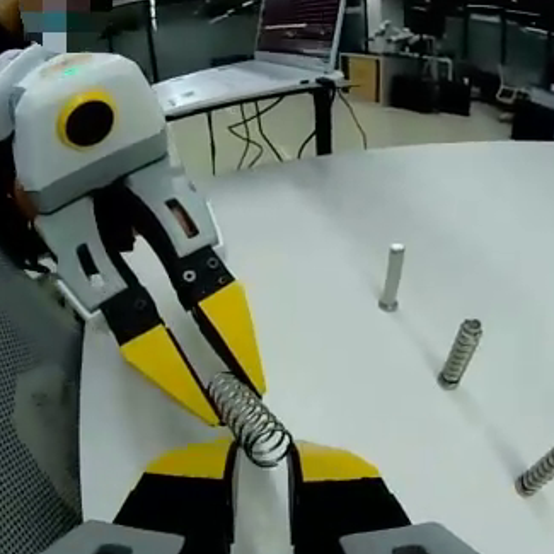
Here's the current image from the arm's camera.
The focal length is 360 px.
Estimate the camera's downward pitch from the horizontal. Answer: 38 deg.
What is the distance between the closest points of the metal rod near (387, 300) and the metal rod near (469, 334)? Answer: 7.5 cm.
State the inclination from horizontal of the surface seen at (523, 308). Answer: 0 deg.
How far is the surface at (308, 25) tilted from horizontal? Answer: 77 deg.
